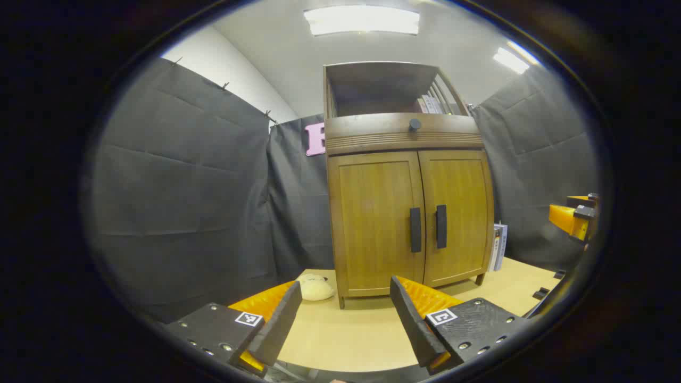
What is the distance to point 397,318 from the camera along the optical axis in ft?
1.149

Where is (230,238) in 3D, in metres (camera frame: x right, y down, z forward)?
(-0.663, 0.295, 0.846)

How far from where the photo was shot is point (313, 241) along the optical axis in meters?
1.175

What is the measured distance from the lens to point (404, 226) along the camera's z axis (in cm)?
41.1

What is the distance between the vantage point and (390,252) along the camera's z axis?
40.8 cm

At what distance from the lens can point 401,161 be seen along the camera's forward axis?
42.4cm

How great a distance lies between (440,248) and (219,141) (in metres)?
1.279

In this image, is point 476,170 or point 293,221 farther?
point 293,221

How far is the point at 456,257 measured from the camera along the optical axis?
37.2 cm

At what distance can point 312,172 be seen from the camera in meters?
1.225

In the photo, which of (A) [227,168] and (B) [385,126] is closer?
(B) [385,126]

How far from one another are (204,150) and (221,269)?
2.601 ft

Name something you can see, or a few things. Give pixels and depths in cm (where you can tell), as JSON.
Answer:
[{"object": "brown wooden double-door shoe cabinet", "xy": [407, 218], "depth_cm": 41.1}, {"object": "pale wooden tabletop", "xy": [341, 335]}]

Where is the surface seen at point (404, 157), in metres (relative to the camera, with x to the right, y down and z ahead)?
(0.170, -0.114, 0.423)

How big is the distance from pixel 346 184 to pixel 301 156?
3.046 ft

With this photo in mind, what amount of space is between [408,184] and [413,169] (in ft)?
0.158

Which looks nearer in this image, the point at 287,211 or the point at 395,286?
the point at 395,286

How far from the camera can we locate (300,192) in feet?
3.985
